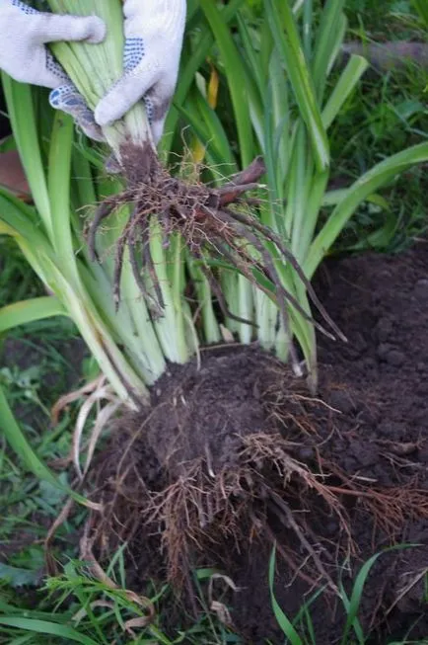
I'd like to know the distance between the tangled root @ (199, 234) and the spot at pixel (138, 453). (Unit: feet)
1.0 feet
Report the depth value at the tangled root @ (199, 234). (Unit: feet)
4.2 feet
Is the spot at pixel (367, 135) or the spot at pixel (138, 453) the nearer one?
the spot at pixel (138, 453)
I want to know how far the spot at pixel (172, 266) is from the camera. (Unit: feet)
4.8 feet
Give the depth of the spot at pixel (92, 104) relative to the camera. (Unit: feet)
4.3 feet
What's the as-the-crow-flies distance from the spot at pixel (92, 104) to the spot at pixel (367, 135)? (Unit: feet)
2.2 feet
